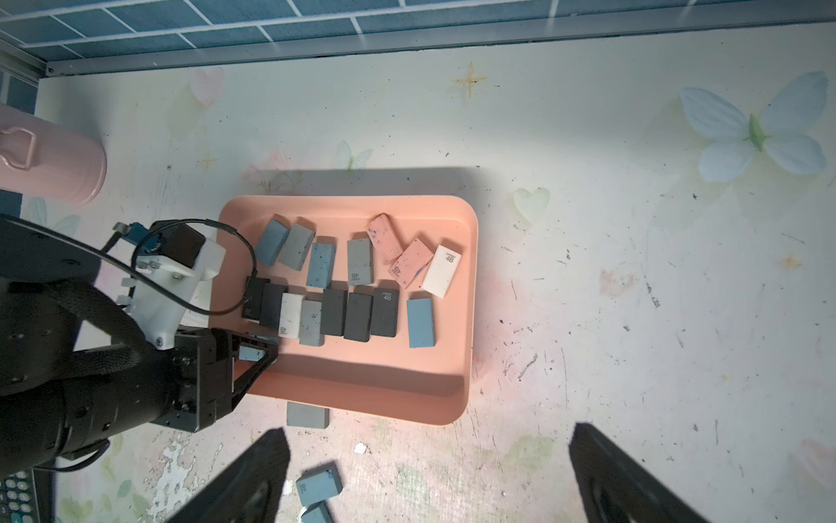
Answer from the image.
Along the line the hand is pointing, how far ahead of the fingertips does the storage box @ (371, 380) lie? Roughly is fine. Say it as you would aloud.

One hundred sixty-five millimetres.

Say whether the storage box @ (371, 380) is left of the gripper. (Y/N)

Y.

